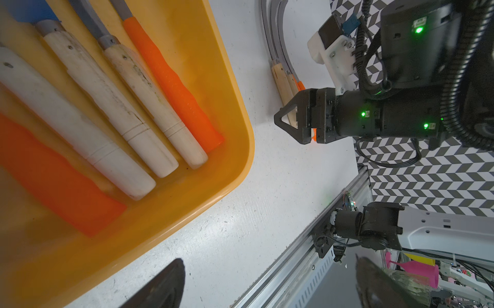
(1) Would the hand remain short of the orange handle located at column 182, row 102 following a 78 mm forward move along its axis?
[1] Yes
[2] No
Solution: 1
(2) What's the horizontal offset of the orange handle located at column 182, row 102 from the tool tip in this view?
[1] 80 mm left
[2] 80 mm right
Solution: 1
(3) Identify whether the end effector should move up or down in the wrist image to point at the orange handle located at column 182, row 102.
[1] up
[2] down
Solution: 1
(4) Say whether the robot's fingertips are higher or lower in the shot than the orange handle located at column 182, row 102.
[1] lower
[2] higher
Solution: 1
